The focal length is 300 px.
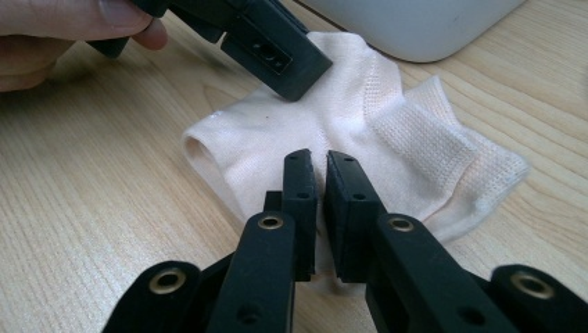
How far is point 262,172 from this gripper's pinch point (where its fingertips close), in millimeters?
23

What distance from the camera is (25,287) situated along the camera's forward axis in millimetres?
101

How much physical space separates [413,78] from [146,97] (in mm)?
135

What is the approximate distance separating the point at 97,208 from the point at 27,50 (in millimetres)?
69

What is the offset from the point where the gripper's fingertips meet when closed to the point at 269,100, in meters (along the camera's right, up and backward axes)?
(-0.018, 0.033, -0.009)

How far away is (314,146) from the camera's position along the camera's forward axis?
0.105 meters

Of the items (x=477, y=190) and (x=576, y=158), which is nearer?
(x=477, y=190)

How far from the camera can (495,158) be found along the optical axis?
0.076 m

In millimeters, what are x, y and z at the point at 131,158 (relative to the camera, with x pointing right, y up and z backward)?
(-69, 3, -128)

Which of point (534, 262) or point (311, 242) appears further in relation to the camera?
point (534, 262)

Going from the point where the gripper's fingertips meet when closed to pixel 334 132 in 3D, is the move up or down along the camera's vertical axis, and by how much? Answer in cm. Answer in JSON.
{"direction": "up", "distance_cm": 1.8}

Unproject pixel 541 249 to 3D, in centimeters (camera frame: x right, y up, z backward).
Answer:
(8.9, -3.0, -10.8)

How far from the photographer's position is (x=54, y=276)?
0.339 feet

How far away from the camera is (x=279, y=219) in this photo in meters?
0.070

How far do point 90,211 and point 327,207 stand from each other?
0.093m

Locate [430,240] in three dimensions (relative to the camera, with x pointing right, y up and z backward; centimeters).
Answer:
(2.9, -1.6, -6.3)

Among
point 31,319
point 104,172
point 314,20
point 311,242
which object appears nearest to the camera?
point 311,242

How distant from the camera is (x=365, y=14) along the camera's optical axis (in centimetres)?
15.4

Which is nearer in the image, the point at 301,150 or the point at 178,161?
the point at 301,150

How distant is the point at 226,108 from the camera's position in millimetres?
118

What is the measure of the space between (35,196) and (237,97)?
0.304ft

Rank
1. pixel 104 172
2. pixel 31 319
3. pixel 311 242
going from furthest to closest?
pixel 104 172 > pixel 31 319 > pixel 311 242

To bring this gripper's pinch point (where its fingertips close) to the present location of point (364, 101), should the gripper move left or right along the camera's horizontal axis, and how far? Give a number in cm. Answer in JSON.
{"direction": "right", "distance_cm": 1.7}

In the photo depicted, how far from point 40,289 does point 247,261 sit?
0.091 metres

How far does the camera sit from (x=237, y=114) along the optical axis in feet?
0.372

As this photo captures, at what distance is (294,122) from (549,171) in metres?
0.109

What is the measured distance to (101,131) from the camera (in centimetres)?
13.7
